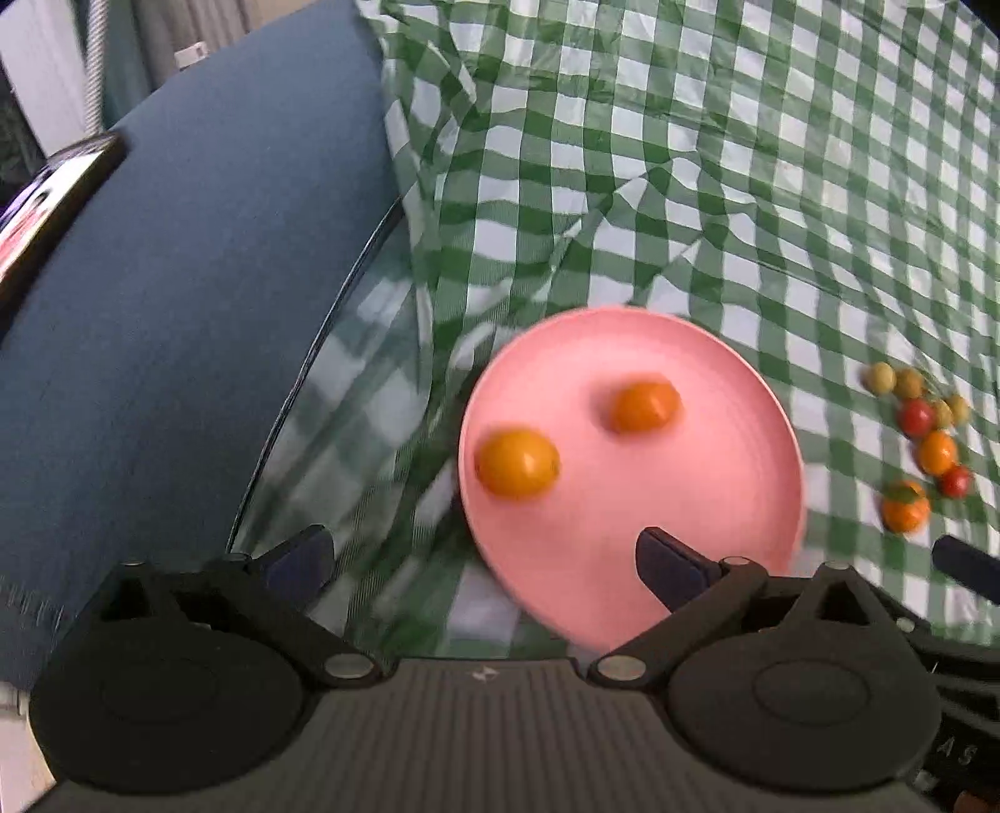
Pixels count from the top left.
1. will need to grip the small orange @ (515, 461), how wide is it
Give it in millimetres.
I'd put it at 41 millimetres.
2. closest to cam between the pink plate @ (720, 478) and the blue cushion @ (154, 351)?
The blue cushion, it seems.
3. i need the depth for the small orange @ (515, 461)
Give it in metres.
Maybe 0.217 metres.
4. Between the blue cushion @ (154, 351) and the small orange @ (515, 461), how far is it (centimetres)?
It comes to 16.3 centimetres.
